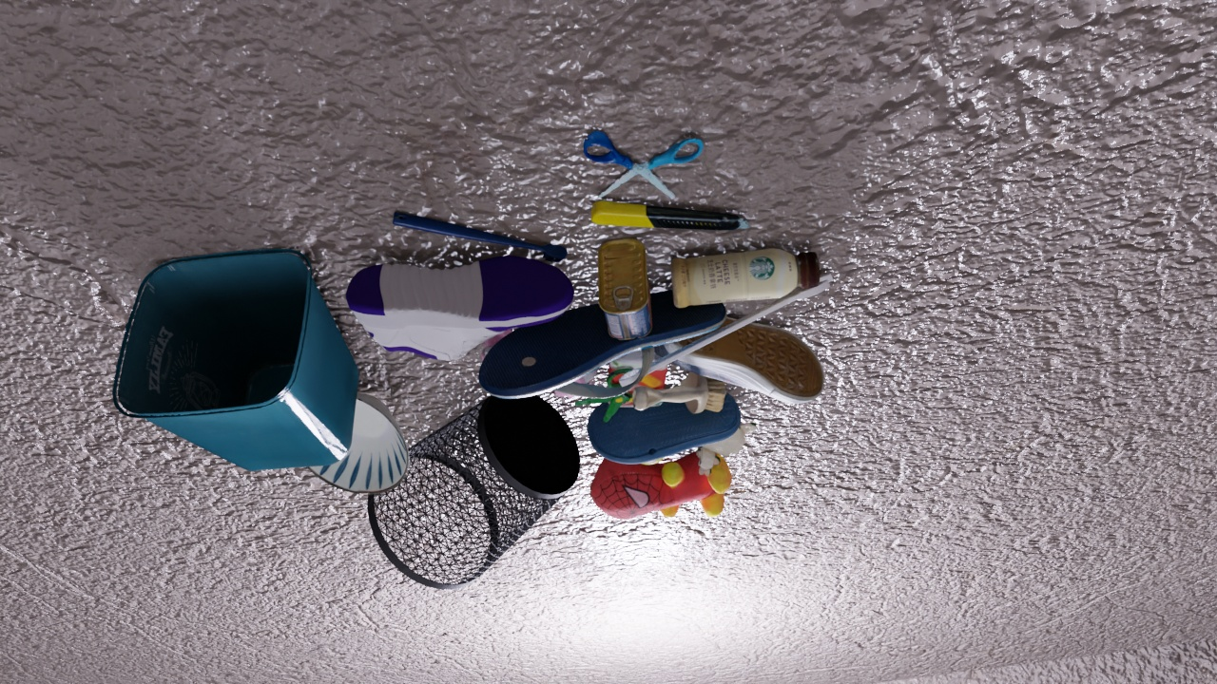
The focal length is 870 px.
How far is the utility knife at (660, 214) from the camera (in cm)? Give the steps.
Edge pixels: (591, 211), (747, 223)
True span parallel to the image plane: about 16.6 cm
Span in pixels = sqrt((747 - 591)^2 + (223 - 211)^2) = 156 px
Depth = focal length * true span / span in pixels = 870 * 16.6 / 156 = 92.6 cm
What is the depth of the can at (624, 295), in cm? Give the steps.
Edge pixels: (620, 238), (627, 340)
True span parallel to the image plane: about 11.1 cm
Span in pixels = sqrt((627 - 620)^2 + (340 - 238)^2) = 102 px
Depth = focal length * true span / span in pixels = 870 * 11.1 / 102 = 94.7 cm
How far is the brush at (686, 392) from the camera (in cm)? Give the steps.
Edge pixels: (633, 389), (725, 395)
True span parallel to the image plane: about 11.3 cm
Span in pixels = sqrt((725 - 633)^2 + (395 - 389)^2) = 92 px
Depth = focal length * true span / span in pixels = 870 * 11.3 / 92 = 106.9 cm
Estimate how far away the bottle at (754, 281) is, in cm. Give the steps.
Edge pixels: (672, 283), (818, 268)
True span parallel to the image plane: about 16.4 cm
Span in pixels = sqrt((818 - 672)^2 + (283 - 268)^2) = 147 px
Depth = focal length * true span / span in pixels = 870 * 16.4 / 147 = 97.1 cm
